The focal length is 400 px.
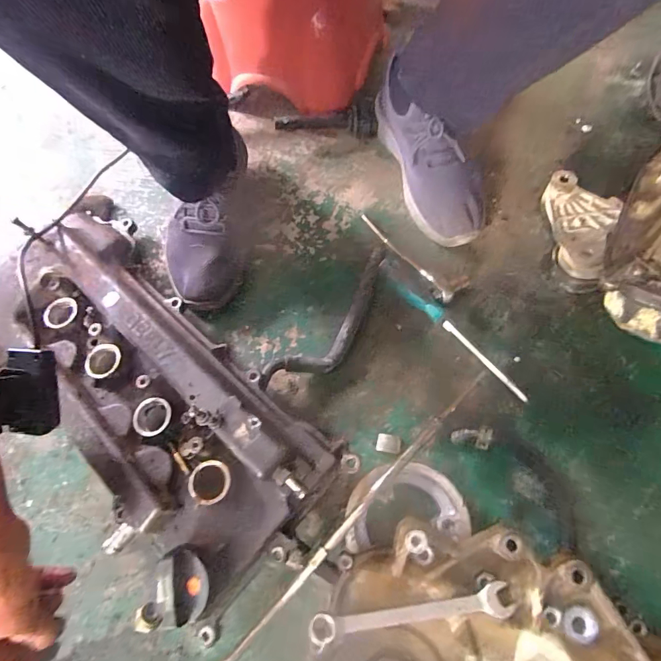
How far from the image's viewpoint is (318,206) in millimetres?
568

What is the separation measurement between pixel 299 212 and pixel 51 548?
488 mm

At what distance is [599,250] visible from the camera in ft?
1.558

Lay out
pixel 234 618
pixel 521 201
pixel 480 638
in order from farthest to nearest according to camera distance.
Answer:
pixel 521 201
pixel 234 618
pixel 480 638

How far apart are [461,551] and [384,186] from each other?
1.508 feet

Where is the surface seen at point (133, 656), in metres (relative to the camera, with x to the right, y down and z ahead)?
(-0.188, 0.311, 0.384)

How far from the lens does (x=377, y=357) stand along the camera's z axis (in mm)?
476

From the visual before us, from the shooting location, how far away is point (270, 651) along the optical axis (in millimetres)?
383

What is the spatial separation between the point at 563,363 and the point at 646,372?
0.090 metres

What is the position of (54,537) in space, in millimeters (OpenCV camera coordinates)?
(-293, 220, 427)

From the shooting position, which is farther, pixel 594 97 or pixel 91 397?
pixel 594 97

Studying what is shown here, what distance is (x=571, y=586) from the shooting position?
1.112 feet

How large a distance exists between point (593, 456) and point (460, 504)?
16.7cm

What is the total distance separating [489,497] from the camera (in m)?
0.426

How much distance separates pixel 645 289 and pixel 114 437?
0.527 m

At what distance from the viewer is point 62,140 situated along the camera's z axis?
631mm

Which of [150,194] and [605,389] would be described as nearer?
[605,389]

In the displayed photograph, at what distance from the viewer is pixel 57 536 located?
1.403 ft

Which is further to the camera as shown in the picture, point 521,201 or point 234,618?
point 521,201

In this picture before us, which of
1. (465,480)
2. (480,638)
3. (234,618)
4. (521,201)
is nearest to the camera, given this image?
(480,638)

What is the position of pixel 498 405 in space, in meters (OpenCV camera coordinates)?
(0.191, 0.085, 0.457)

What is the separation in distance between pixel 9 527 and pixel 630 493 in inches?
22.40

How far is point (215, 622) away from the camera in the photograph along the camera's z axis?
1.157 ft
